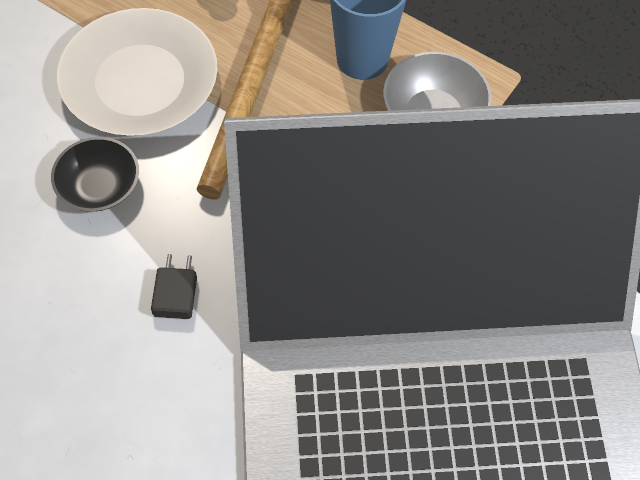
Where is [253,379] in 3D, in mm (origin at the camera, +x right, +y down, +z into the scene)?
(-59, 124, 894)

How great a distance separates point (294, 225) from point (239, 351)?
0.142m

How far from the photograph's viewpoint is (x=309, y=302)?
887 millimetres

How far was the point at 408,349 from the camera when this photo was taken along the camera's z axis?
0.910 m

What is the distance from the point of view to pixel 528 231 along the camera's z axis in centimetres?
86.9

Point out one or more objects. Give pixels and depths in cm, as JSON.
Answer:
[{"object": "bowl", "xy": [95, 174], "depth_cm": 100.2}, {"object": "plug", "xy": [174, 291], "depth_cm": 92.6}]

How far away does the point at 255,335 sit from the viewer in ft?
2.948

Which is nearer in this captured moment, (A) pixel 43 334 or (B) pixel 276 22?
(A) pixel 43 334

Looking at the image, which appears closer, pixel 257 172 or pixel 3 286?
pixel 257 172

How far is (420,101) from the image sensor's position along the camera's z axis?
1.051 metres

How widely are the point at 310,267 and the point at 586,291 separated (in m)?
0.249

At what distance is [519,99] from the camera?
6.815ft

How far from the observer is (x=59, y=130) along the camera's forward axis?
1032 millimetres

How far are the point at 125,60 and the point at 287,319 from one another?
362 millimetres

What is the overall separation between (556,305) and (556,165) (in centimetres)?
13.7

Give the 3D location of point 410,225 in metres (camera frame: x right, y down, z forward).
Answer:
(0.077, -0.012, 0.859)

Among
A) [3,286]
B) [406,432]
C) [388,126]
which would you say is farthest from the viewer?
[3,286]

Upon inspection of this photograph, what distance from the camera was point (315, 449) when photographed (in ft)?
2.832
